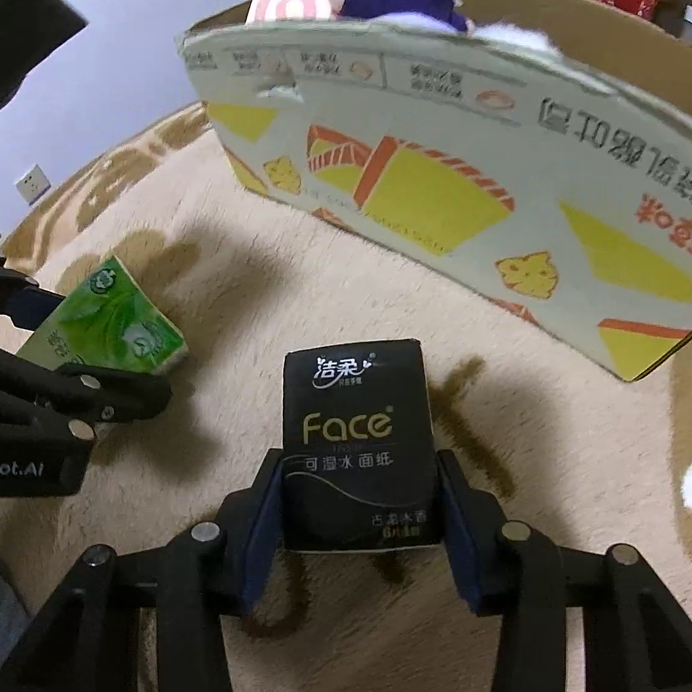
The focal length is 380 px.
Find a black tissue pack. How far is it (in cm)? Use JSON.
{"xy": [360, 460], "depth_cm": 10.6}
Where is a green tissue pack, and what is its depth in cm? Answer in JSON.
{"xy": [106, 324], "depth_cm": 12.6}
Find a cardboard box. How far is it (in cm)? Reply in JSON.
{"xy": [609, 188], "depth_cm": 7.7}
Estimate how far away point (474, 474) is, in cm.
12.6
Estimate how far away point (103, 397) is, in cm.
9.8
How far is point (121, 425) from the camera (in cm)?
14.7
